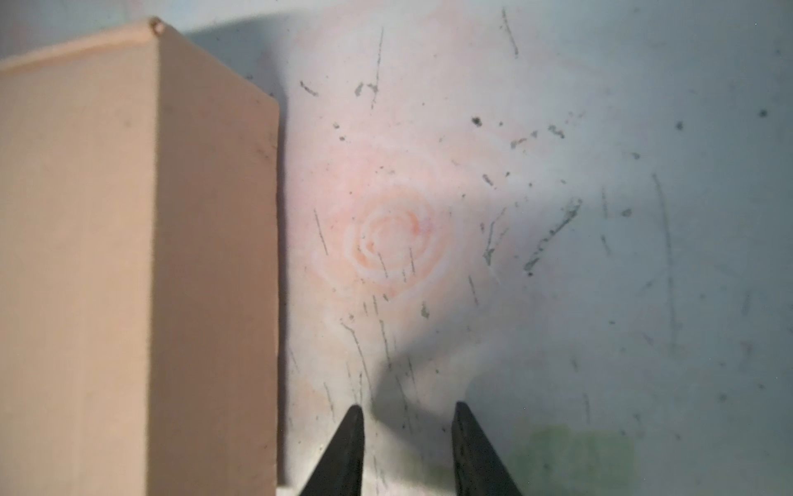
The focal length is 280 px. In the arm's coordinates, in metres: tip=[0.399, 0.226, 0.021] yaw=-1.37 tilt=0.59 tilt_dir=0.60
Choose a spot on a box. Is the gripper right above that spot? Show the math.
Box: pixel (128, 257)
Spot straight below the gripper: (405, 409)
Offset right in the image: about -0.065 m
Offset up in the image: about 0.050 m
Image right, in the arm's axes = (cos(yaw), sin(yaw)) = (cos(-1.37), sin(-1.37)) = (0.199, -0.980)
Image up, in the arm's axes = (-sin(yaw), cos(yaw)) = (0.980, 0.199)
Move = offset right * image right + offset up * image up = -0.065 * (0.199, -0.980) + 0.050 * (0.980, 0.199) = (0.036, 0.074) m
New position = tip + move = (0.399, 0.226) + (0.036, 0.074) = (0.435, 0.300) m
Distance to move = sqrt(0.036^2 + 0.074^2) = 0.082 m
Lined up (within 0.02 m)? 0.082 >= 0.02, so no
